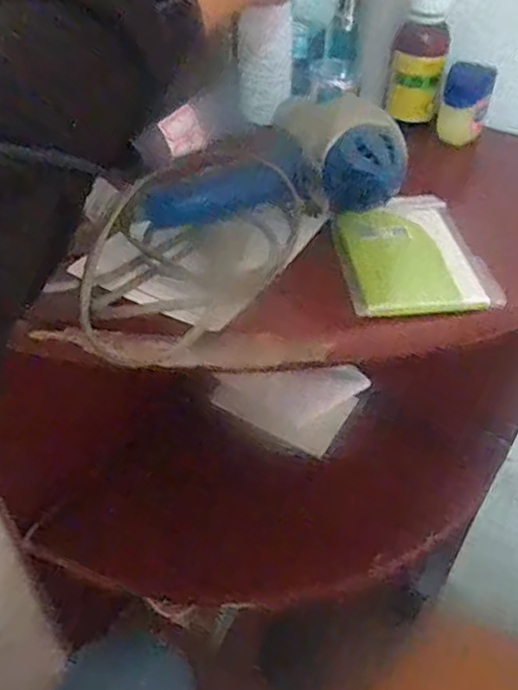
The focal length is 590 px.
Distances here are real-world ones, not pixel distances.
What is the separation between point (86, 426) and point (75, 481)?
2.17 inches

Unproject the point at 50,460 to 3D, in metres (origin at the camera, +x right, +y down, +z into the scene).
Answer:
(-0.199, 0.110, 0.572)

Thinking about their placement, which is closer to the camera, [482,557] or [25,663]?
[25,663]

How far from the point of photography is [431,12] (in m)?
0.444

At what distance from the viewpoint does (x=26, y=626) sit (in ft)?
2.193

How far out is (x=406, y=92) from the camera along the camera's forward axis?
18.86 inches

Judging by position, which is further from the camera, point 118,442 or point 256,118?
point 118,442

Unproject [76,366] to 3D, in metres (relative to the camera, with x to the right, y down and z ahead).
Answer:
(-0.173, 0.020, 0.566)

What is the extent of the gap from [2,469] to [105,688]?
206mm

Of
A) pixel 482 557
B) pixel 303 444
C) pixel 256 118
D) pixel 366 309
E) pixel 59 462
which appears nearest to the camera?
pixel 366 309

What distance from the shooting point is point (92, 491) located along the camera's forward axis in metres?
0.604

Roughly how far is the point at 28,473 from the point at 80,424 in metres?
0.064

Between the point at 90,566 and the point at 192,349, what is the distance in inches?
15.59

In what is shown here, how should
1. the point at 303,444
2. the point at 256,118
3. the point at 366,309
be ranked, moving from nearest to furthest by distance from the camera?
1. the point at 366,309
2. the point at 256,118
3. the point at 303,444

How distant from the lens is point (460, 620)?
0.908 meters

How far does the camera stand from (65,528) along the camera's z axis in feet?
1.939

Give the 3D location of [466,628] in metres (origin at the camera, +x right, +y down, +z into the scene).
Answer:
(0.313, 0.426, 0.901)

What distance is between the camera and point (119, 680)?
453mm

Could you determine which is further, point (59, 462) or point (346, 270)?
point (59, 462)

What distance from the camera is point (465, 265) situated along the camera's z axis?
33.9 cm

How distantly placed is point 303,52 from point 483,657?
2.797 feet

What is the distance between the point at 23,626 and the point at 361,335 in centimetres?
56.3

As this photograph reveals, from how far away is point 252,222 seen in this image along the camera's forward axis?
34.8cm
